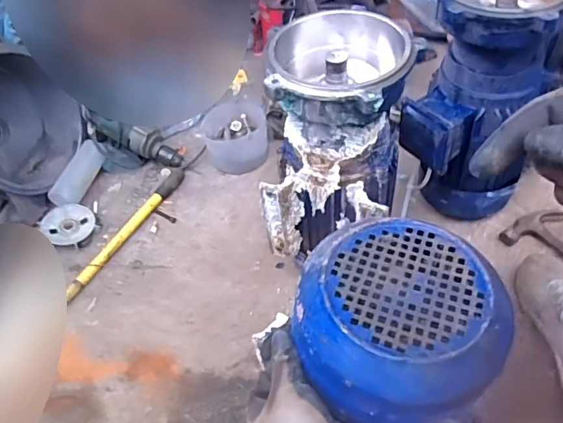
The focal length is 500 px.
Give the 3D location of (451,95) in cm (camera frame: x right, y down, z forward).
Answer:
(27.6, -18.8, 81.3)

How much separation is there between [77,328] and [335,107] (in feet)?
2.127

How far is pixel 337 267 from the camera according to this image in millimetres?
434

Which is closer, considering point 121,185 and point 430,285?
point 430,285

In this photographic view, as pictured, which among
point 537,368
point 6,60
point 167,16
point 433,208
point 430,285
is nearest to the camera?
point 430,285

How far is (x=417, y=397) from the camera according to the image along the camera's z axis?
37.4 centimetres

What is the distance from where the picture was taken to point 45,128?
4.100 feet

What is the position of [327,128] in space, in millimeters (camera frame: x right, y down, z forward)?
(60, -108, 655)

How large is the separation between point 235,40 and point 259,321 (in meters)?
0.982

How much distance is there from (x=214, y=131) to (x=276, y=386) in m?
0.865

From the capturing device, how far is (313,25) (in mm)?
739

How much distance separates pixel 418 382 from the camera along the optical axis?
0.372 metres

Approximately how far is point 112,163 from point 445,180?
750mm

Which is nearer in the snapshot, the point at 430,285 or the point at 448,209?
the point at 430,285

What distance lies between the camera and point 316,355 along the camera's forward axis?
40.6cm

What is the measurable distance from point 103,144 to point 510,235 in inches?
36.12

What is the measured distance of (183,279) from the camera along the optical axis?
38.83 inches

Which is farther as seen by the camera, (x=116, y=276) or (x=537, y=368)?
(x=116, y=276)

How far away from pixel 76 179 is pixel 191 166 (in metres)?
0.258

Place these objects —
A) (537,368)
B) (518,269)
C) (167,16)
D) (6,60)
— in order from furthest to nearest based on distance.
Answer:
(167,16)
(6,60)
(518,269)
(537,368)

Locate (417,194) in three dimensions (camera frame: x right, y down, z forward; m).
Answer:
(0.284, -0.035, 1.043)

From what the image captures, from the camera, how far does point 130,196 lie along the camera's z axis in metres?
1.160

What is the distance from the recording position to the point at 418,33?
4.719 ft
